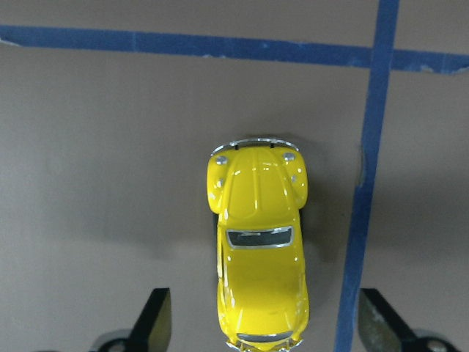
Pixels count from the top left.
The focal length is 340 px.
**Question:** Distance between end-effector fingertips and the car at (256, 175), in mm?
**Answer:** 59 mm.

